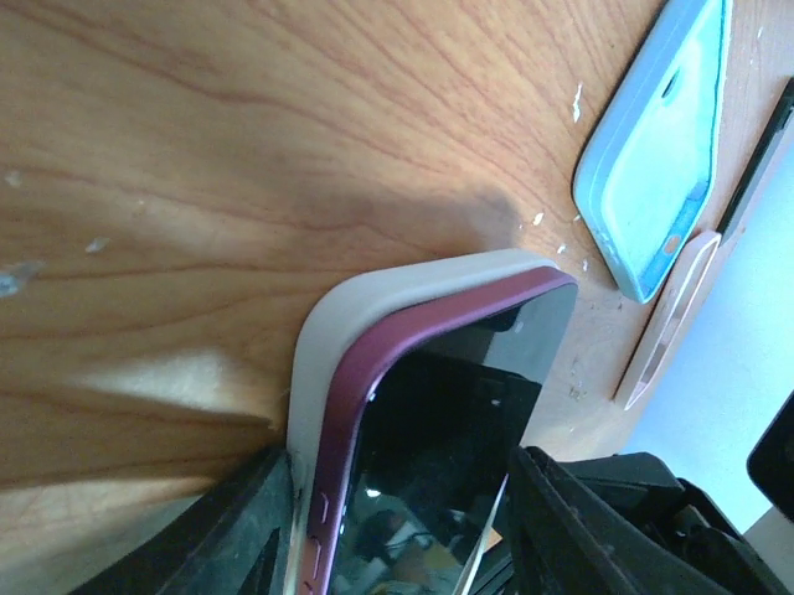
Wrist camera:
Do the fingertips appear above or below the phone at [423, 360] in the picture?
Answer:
Below.
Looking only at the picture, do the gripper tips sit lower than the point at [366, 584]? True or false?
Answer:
False.
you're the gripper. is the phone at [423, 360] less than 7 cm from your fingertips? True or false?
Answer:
True.
